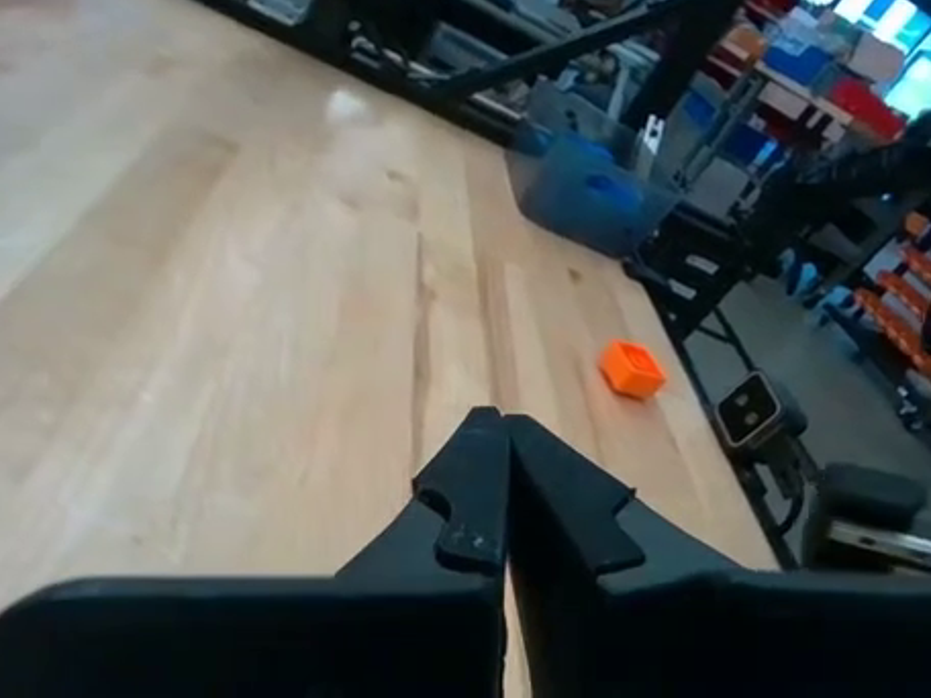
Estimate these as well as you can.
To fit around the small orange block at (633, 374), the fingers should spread 5 cm.
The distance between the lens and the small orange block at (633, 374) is 45 cm.
